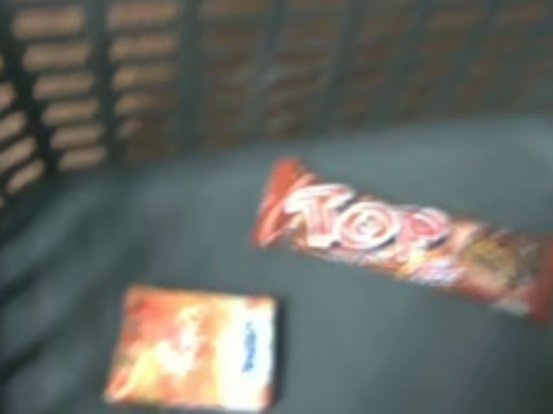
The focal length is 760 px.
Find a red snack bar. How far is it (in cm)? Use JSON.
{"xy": [496, 266], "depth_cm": 43.1}
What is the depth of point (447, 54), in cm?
39.3
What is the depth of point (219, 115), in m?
0.385
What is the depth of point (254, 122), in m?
0.400
